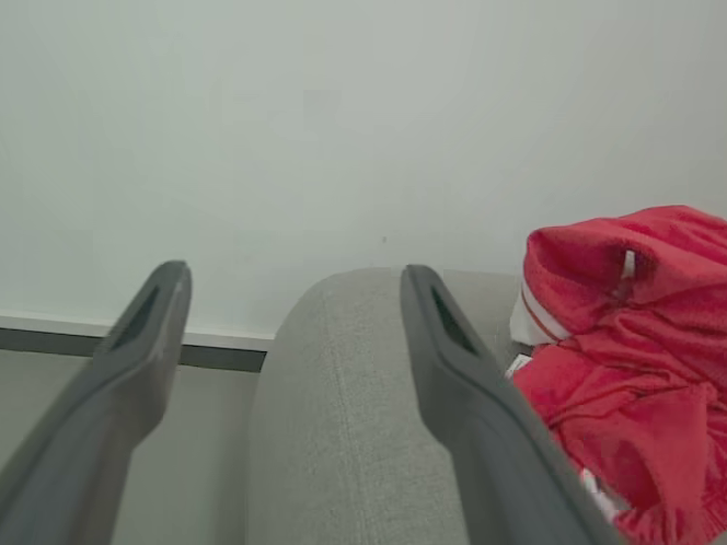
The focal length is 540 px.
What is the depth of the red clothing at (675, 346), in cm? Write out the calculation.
Physical span ≈ 17.7 cm
Opposite edges: (650, 209), (711, 539)
Span in pixels = sqrt((711 - 650)^2 + (539 - 209)^2) = 336 px
Distance from the camera = focal length * physical span / span in pixels = 540 * 17.7 / 336 = 28.4 cm
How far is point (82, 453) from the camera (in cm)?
6.7
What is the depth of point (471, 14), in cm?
63.1
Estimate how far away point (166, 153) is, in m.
0.69
